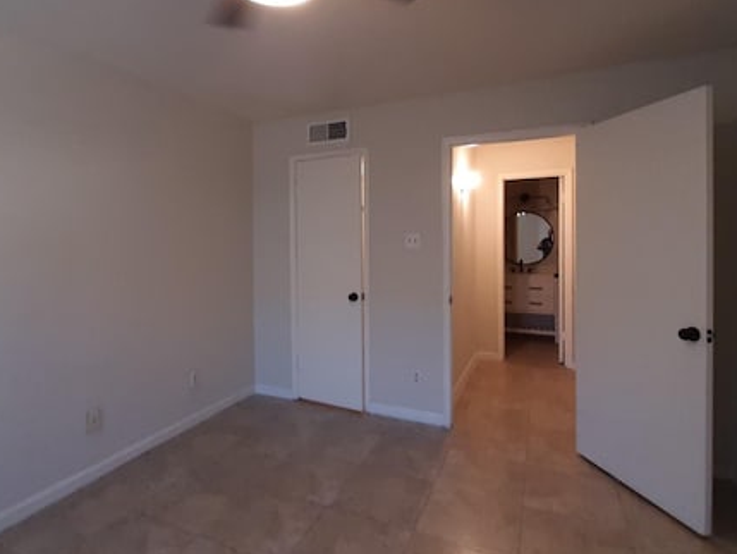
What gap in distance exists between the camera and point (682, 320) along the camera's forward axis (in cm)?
209

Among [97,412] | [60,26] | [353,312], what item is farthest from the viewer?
[353,312]

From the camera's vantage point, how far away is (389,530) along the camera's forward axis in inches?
79.3

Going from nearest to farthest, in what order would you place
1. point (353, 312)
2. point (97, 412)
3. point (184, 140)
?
point (97, 412) < point (184, 140) < point (353, 312)

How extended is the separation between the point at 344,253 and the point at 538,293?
143 inches

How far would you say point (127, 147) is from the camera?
2.38 m

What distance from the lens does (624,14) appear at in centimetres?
194

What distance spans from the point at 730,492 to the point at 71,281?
3.62 m

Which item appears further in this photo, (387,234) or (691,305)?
(387,234)

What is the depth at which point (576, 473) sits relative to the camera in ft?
8.35

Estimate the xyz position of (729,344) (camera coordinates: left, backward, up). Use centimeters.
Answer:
(-189, -243, -35)

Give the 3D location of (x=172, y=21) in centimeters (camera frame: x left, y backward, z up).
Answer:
(90, -180, 117)

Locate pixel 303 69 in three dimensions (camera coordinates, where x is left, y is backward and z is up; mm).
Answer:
(396, -2387, 1218)

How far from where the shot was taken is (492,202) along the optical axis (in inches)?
187

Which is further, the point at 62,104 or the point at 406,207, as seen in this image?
the point at 406,207

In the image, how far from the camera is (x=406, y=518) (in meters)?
2.10

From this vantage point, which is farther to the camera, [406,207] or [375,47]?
[406,207]

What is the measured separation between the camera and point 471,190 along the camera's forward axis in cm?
446

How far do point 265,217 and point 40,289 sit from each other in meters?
1.80

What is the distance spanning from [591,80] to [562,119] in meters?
0.26

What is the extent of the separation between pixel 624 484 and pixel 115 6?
11.1ft

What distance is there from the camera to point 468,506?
2221mm

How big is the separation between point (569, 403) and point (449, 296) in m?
1.49
